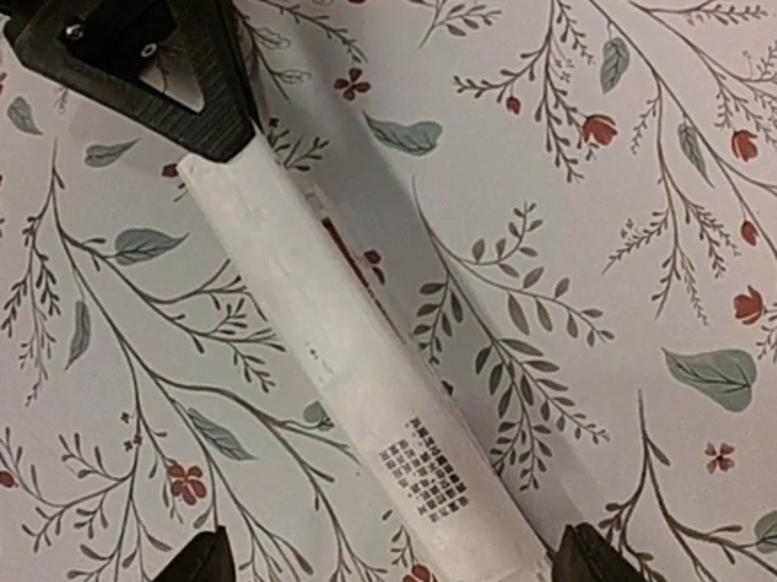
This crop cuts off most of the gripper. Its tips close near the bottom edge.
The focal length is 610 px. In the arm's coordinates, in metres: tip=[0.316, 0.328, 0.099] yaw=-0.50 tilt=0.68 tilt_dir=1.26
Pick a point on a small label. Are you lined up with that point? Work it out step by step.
Small label: pixel (415, 460)
Where the gripper would land if lowered vertically: (424, 502)
Gap right in the image ≈ -0.002 m
Gap up in the image ≈ 0.012 m
Image right, in the arm's axes = (cos(yaw), sin(yaw)) = (cos(-0.50), sin(-0.50)) = (0.878, -0.479)
Image up, in the arm's axes = (-sin(yaw), cos(yaw)) = (0.479, 0.878)
Move = gap right × image right + gap up × image up = -0.002 × (0.878, -0.479) + 0.012 × (0.479, 0.878) = (0.004, 0.011) m
Goal = tip + move = (0.316, 0.328) + (0.004, 0.011) = (0.320, 0.339) m
Distance to move = √(0.004² + 0.011²) = 0.012 m
Lined up (within 0.02 m)? 0.012 < 0.02, so yes
